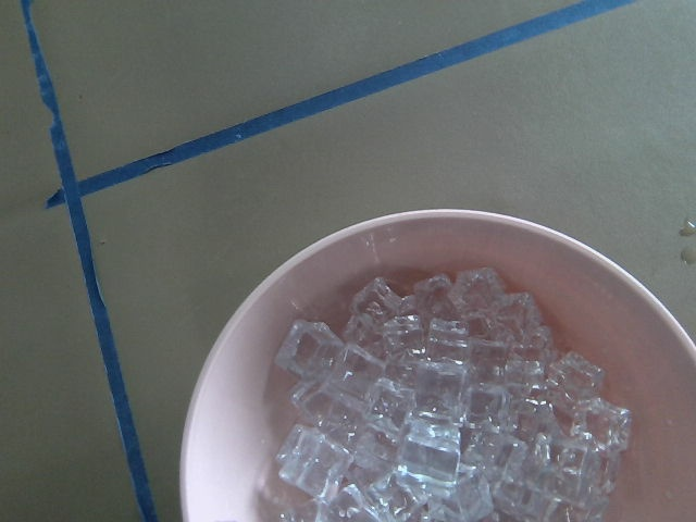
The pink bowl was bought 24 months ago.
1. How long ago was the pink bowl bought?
24 months ago
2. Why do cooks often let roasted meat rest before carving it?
Resting helps the meat keep more of its juices when it is cut.
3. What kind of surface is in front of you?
A flat grey-brown surface with blue tape
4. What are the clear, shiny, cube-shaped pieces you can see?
Ice cubes, real or imitation
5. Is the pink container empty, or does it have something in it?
It has something in it
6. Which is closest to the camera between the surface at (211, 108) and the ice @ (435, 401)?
I'd say the ice @ (435, 401).
